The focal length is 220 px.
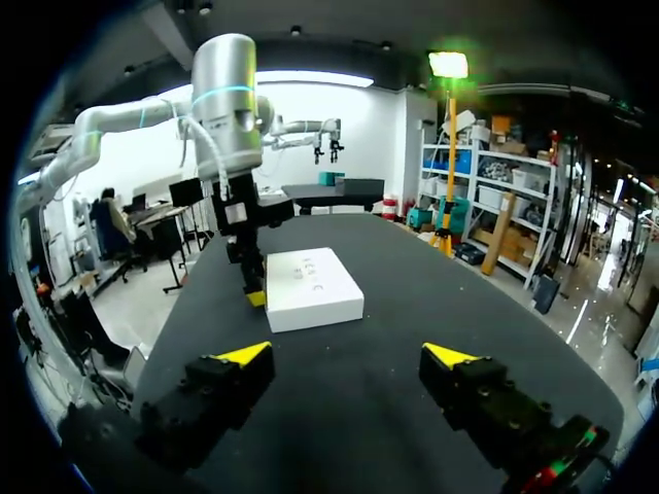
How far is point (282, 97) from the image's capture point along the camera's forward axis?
8.113 ft

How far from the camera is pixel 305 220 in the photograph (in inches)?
34.97

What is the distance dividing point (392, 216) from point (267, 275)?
370.7 cm

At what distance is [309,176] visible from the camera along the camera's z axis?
3212mm

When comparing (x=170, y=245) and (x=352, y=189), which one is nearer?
(x=352, y=189)

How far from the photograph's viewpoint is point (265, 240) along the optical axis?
2.179 feet

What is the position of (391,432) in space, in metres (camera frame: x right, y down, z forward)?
(0.049, 0.174, 0.168)

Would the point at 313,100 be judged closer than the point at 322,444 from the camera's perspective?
No

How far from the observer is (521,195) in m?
1.810

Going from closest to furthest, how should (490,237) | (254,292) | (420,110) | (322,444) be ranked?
(322,444) < (254,292) < (490,237) < (420,110)

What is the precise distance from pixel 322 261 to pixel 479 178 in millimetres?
2750

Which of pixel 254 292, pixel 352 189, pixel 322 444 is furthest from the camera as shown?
pixel 352 189

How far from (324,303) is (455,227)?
282.2 centimetres

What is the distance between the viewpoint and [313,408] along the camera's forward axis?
7.73 inches

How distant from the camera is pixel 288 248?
23.71 inches

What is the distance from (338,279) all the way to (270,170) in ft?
10.469

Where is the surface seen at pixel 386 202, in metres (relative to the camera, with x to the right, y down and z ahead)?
(0.767, -1.110, 3.746)

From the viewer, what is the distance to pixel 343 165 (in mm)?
3309

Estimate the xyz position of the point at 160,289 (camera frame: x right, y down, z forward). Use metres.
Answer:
(-1.901, 0.269, 1.615)

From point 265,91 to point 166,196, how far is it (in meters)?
2.215

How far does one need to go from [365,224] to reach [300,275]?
53.8cm

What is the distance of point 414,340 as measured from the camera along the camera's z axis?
0.969 ft

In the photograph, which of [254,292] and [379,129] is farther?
[379,129]
